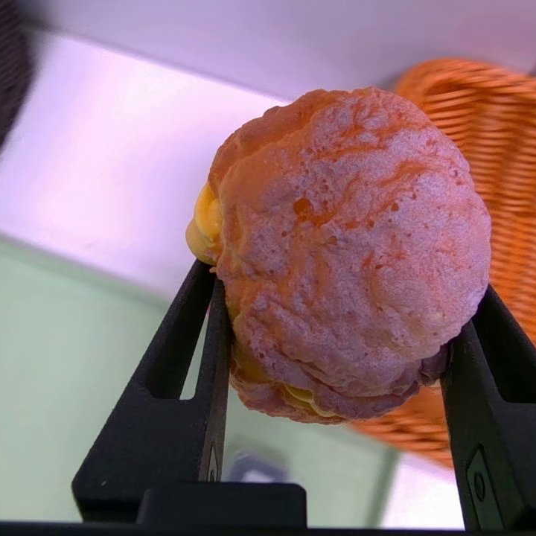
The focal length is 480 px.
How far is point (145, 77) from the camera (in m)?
0.358
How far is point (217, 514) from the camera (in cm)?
6.4
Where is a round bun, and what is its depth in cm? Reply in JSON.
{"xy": [349, 250], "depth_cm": 9.2}
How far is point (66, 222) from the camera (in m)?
0.323
